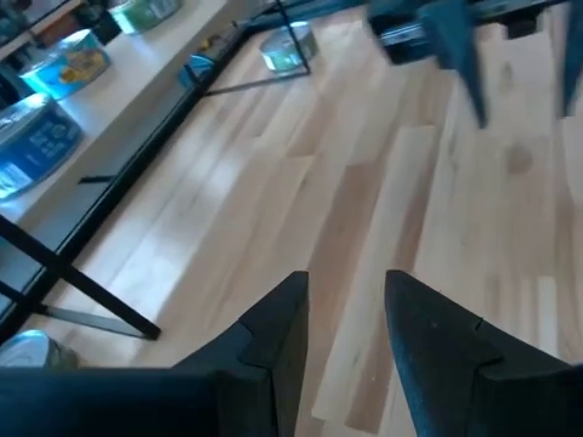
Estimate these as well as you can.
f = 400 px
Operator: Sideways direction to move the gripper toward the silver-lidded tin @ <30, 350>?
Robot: Left.
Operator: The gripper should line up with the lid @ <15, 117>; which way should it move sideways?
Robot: Left.
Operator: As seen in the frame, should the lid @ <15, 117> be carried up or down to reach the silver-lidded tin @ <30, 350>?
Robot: Down.
